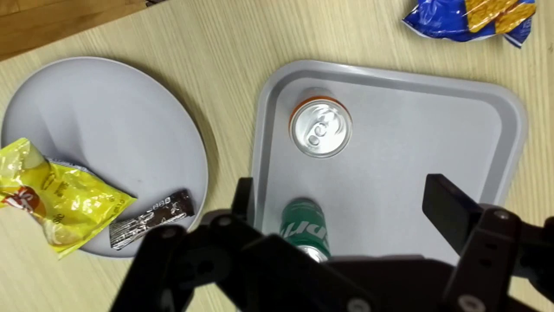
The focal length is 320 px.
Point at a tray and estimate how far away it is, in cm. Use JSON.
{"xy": [439, 125], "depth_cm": 37.3}
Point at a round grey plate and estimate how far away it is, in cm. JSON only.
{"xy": [98, 116], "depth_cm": 39.5}
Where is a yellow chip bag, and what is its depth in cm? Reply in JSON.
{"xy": [50, 187], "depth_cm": 38.6}
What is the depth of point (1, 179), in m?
0.353
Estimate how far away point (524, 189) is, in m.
0.385
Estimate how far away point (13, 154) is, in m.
0.353
